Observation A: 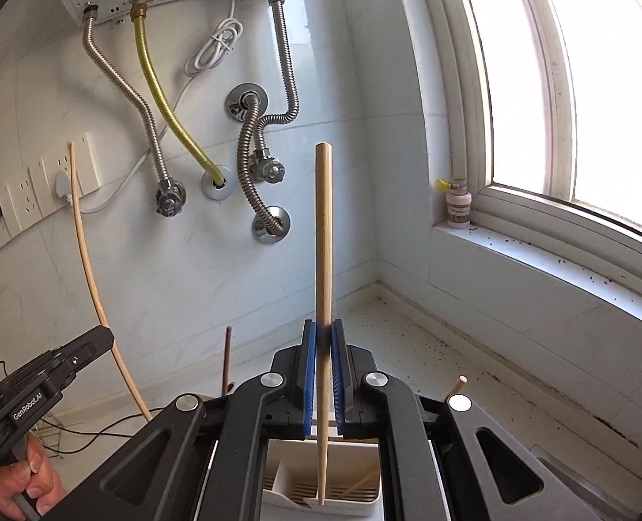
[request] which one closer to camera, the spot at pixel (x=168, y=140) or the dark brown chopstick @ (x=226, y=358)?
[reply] dark brown chopstick @ (x=226, y=358)
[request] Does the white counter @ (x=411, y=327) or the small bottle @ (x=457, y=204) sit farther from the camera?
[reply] white counter
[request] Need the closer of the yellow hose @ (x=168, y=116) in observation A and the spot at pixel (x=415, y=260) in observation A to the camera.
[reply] yellow hose @ (x=168, y=116) in observation A
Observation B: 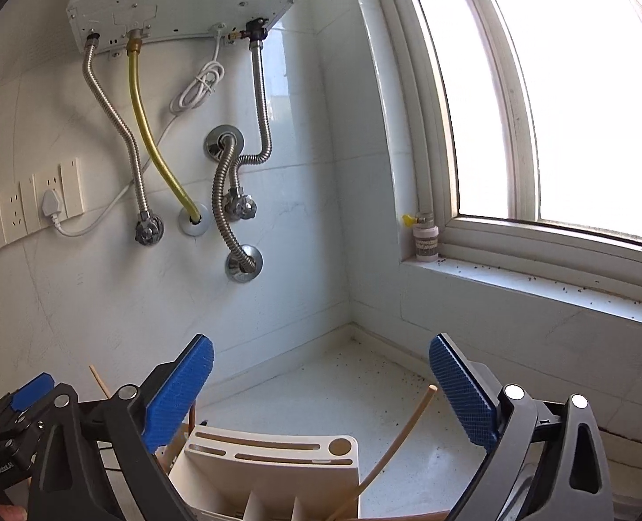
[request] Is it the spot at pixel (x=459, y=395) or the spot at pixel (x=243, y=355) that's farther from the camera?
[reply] spot at pixel (x=243, y=355)
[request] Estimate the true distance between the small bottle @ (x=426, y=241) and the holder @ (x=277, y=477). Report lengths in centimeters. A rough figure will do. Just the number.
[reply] 39
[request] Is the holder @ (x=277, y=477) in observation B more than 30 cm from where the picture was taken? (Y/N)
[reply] N
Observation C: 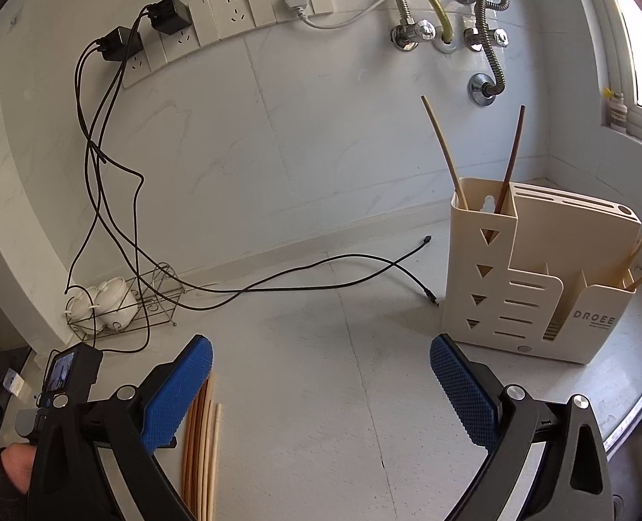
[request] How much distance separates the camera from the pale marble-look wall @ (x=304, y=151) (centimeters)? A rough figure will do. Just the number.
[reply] 40
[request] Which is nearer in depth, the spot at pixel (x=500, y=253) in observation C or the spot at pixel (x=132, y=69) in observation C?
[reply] spot at pixel (x=500, y=253) in observation C
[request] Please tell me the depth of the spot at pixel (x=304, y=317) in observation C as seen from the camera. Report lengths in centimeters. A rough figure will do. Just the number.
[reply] 37
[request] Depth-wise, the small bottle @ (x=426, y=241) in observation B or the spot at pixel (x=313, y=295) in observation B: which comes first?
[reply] small bottle @ (x=426, y=241) in observation B
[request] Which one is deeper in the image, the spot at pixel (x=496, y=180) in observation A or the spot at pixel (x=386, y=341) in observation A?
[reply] spot at pixel (x=386, y=341) in observation A
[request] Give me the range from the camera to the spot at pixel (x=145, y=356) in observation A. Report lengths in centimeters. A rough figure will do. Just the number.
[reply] 40
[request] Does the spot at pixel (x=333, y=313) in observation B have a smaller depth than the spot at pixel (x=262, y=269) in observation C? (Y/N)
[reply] N
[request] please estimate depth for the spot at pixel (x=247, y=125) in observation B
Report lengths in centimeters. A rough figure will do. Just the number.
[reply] 41
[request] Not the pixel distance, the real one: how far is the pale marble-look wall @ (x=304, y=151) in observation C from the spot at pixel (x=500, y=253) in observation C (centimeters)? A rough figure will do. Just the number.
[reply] 32
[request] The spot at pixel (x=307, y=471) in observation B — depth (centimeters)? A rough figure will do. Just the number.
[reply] 16
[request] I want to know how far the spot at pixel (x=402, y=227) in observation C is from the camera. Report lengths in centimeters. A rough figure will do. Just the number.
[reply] 48
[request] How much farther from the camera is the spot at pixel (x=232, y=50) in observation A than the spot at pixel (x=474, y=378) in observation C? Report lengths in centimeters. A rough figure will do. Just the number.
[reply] 20
